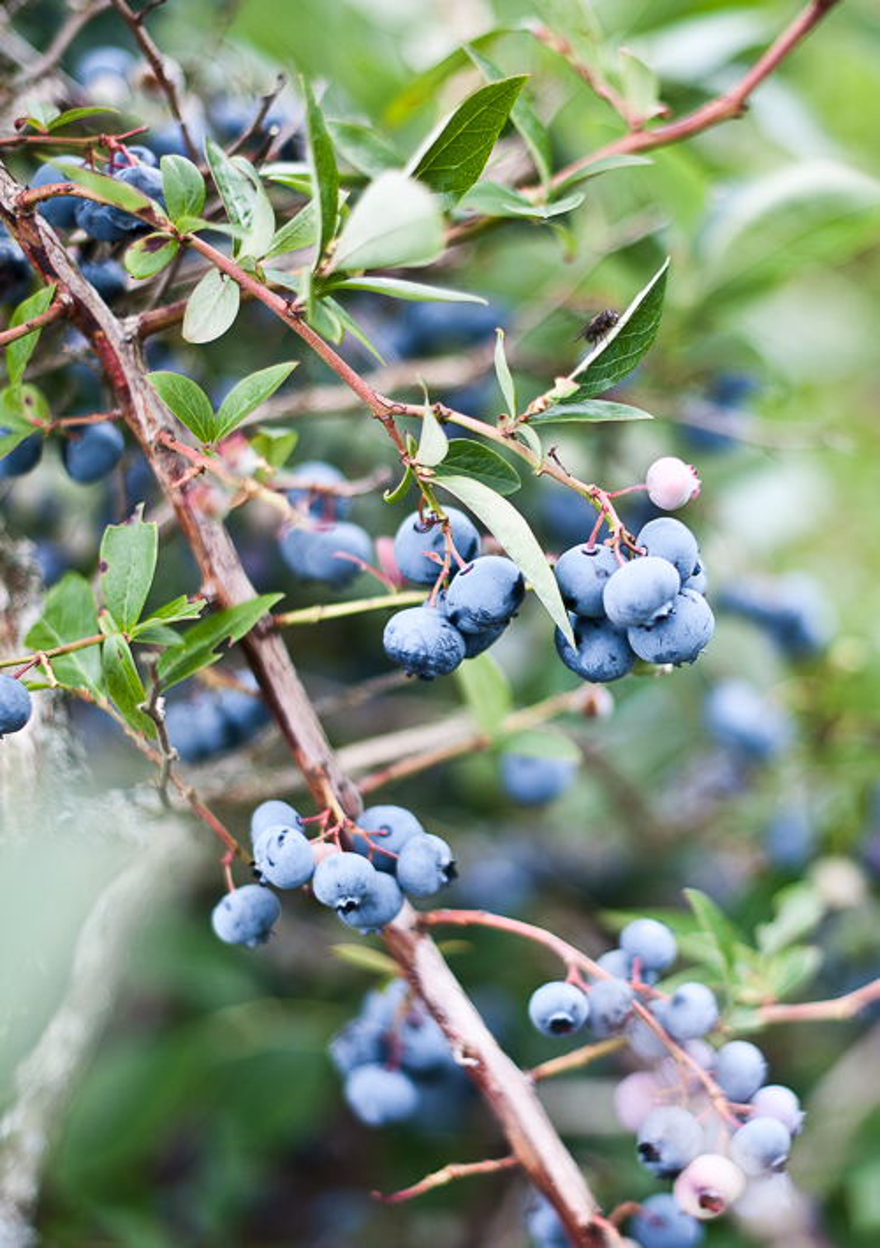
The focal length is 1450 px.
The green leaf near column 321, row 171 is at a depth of 23 centimeters.
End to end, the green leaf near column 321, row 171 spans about 3 centimeters.
